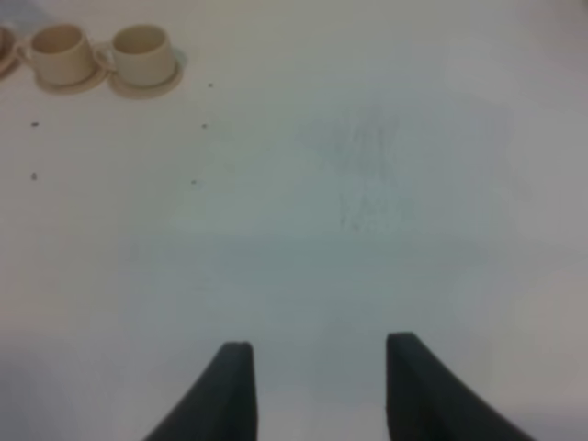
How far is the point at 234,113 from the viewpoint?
1.620 ft

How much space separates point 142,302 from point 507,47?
415 millimetres

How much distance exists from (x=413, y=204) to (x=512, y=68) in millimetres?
199

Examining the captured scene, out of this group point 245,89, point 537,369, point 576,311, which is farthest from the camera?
point 245,89

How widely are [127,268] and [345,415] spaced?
18.1 cm

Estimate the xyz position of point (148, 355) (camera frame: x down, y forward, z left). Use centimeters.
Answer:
(8.2, 34.8, 9.0)

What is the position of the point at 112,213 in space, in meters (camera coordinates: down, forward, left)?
(-0.008, 0.424, 0.137)

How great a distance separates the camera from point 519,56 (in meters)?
0.529

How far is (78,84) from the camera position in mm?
523

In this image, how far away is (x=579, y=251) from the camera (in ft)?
1.258

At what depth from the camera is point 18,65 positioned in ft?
1.806

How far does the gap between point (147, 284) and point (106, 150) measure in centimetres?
14.7

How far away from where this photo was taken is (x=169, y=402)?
1.074 ft

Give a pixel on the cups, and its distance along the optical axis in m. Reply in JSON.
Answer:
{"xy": [62, 52], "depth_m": 0.493}

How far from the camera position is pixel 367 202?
0.421 metres

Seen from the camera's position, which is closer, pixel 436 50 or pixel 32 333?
pixel 32 333

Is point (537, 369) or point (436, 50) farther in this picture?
point (436, 50)

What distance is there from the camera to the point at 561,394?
0.331 feet
